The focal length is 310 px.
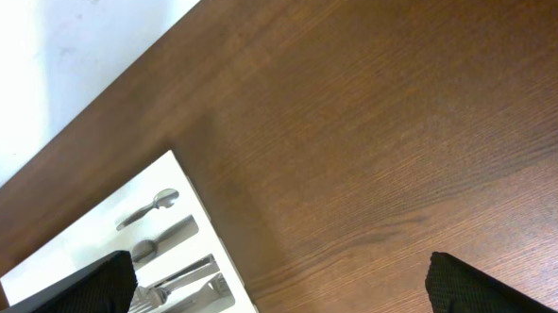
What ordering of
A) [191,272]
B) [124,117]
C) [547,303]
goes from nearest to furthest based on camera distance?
[547,303] < [191,272] < [124,117]

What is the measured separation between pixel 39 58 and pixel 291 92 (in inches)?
13.26

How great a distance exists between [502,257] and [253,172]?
30.6cm

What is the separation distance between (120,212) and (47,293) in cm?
45.8

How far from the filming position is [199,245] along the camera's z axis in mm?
450

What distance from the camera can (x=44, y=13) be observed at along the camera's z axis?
351mm

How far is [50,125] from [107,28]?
0.766 ft

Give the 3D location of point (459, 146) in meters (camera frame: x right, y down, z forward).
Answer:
(0.203, -0.011, 0.343)

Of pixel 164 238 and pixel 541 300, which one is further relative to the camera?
pixel 164 238

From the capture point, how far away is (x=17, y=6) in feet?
1.079

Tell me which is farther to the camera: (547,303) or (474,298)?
(547,303)

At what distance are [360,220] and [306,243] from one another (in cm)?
7.7

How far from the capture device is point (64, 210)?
0.548 meters

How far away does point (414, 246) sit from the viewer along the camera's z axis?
358 mm

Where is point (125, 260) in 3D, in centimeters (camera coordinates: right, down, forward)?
(-4.6, 3.1, 9.1)

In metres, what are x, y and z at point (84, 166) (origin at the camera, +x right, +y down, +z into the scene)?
(-0.341, 0.017, 0.532)

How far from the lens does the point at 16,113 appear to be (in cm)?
46.5

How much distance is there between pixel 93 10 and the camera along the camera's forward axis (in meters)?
0.380

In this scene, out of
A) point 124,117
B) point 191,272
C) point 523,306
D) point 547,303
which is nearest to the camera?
point 523,306

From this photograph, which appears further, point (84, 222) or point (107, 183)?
point (107, 183)

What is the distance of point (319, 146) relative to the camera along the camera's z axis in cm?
39.5

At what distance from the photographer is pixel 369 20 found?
0.375 m

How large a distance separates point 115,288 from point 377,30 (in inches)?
15.07
